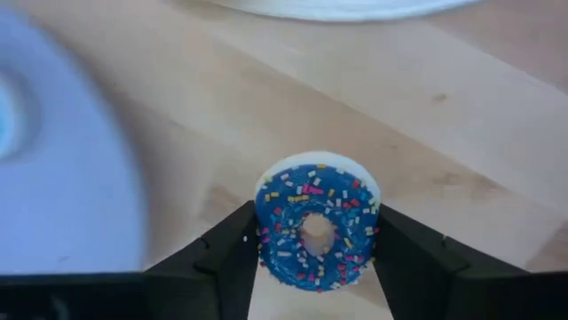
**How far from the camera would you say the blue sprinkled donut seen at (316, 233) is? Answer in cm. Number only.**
9.2

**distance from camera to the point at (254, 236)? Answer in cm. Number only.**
9.1

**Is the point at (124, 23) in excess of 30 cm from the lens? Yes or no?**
No

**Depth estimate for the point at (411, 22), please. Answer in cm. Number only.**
11.4

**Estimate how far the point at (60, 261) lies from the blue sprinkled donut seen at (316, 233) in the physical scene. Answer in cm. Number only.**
15.7

